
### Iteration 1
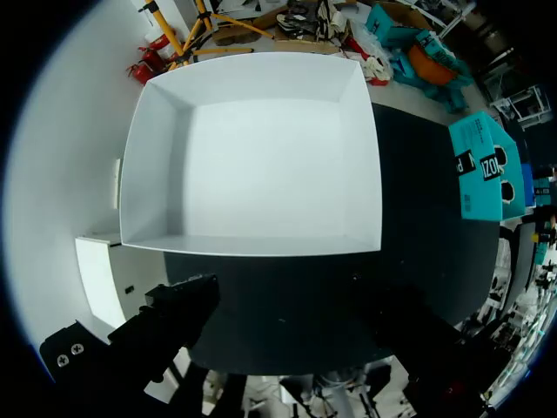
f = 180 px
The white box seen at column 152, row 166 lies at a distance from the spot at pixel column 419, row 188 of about 577 mm.
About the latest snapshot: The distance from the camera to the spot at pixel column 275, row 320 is 347 mm.

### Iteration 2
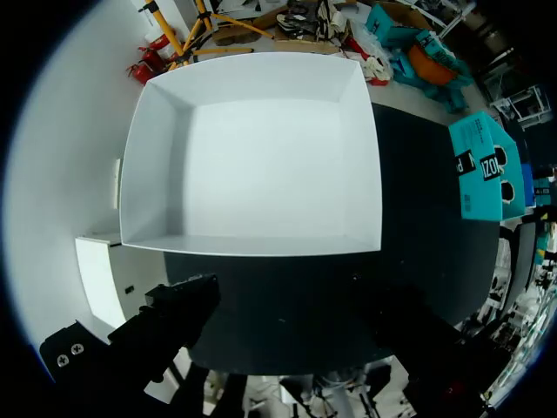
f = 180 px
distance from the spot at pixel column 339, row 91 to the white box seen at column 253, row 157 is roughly 225 mm

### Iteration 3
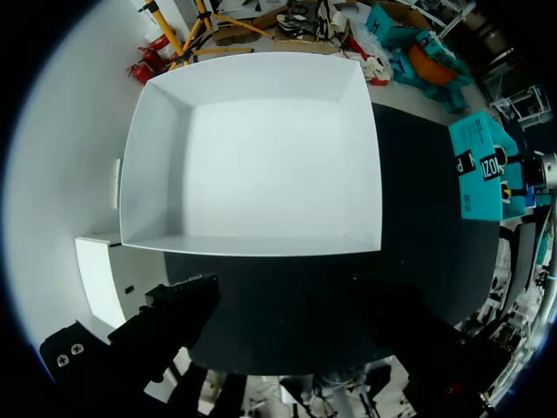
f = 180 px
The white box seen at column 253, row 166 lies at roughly 343 mm from the camera.
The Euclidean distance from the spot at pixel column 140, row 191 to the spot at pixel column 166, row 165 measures 101 mm.

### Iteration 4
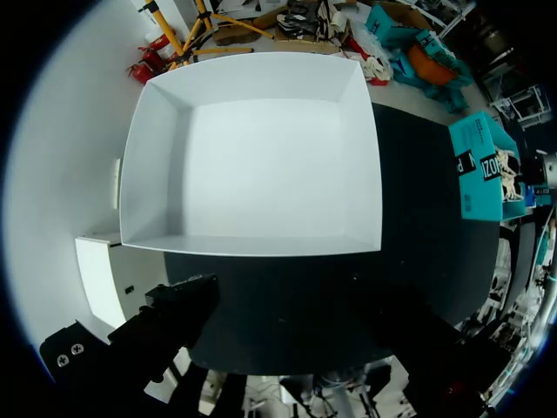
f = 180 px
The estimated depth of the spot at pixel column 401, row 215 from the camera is 346 mm.

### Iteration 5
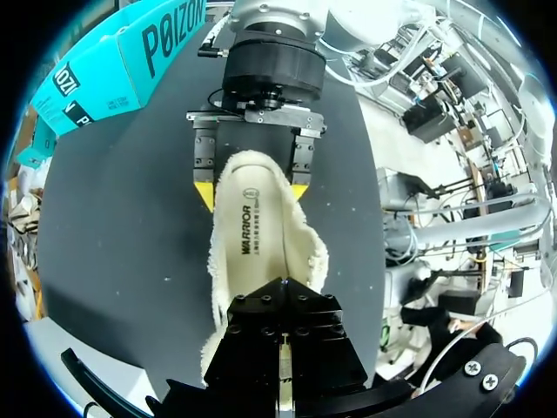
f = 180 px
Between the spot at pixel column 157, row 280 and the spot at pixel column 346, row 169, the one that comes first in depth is the spot at pixel column 157, row 280.
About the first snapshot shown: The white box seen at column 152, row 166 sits 282 mm from the camera.
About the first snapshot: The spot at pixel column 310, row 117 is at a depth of 343 mm.
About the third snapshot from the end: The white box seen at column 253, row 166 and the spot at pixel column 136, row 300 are 1307 mm apart.
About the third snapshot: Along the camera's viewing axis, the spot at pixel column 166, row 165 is 329 mm out.
